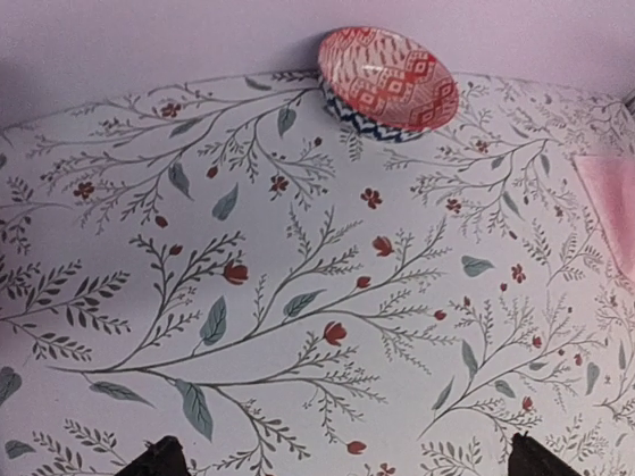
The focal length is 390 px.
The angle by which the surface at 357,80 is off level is 28°.
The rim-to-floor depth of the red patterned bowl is 1.8 in.
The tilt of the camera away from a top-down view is 28°.
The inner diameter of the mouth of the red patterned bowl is 4.3 in.
